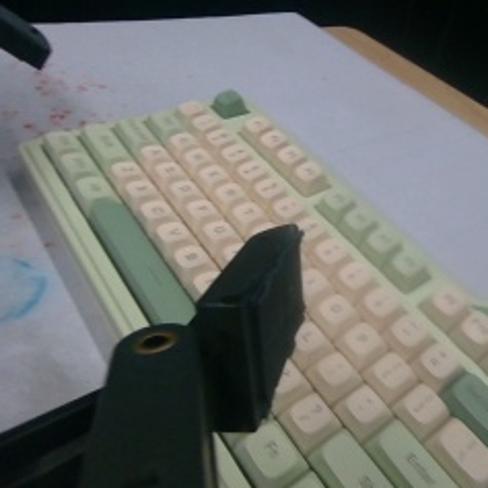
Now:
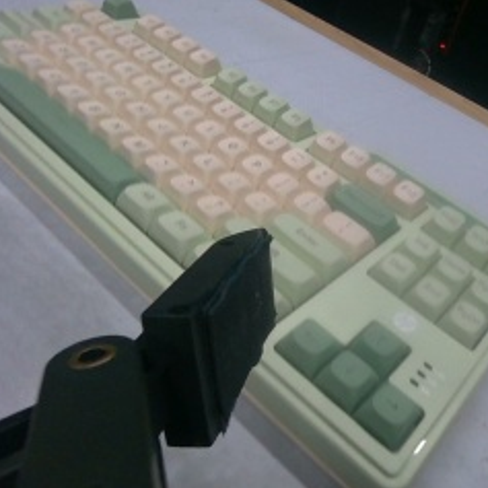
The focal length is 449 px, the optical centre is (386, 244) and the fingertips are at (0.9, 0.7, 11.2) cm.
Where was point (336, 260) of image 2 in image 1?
out of view
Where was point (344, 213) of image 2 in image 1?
[465, 422]
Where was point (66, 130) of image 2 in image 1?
[153, 282]
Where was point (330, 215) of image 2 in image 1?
[448, 426]
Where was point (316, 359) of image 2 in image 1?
out of view
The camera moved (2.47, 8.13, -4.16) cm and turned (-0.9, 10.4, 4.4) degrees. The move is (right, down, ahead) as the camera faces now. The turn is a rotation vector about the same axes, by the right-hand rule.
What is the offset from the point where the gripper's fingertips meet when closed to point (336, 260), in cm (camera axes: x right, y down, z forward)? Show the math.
Same point in image 1: out of view, so can't triangulate
Estimated depth ~ 19.8 cm
Right of the camera = (x - centre x) * depth / focal length = (336 - 386) * 19.8 / 449 = -2.2 cm
Down from the camera = (y - centre y) * depth / focal length = (260 - 244) * 19.8 / 449 = 0.7 cm
From the fingertips = (right, down, depth) - fingertips = (-2.2, 0.7, 19.8) - (0.9, 0.7, 11.2) = (-3.1, 0.0, 8.6) cm
Between the fingers? no
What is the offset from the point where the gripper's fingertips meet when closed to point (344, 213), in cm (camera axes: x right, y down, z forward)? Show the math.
Same point in image 1: (465, 422)
Lens distortion: small
Corrected for the turn = (465, 422) rotated by (0.9, -10.4, -4.4) degrees = (395, 408)
Parallax in y = 408 - 213 = 195 px
Pixels from centre = 408 - 244 = 164 px
Depth = (focal length * move down - pixels from centre * move ahead) / parallax = (449 * 8.13 - 164 * (-4.16)) / 195 = (3650.37 - (-682.24)) / 195 = 4332.61 / 195 = 22.2 cm
Right of the camera = (x - centre x) * depth / focal length = (344 - 386) * 22.2 / 449 = -2.1 cm
Down from the camera = (y - centre y) * depth / focal length = (213 - 244) * 22.2 / 449 = -1.5 cm
From the fingertips = (right, down, depth) - fingertips = (-2.1, -1.5, 22.2) - (0.9, 0.7, 11.2) = (-3.0, -2.2, 11.0) cm
Between the fingers? no
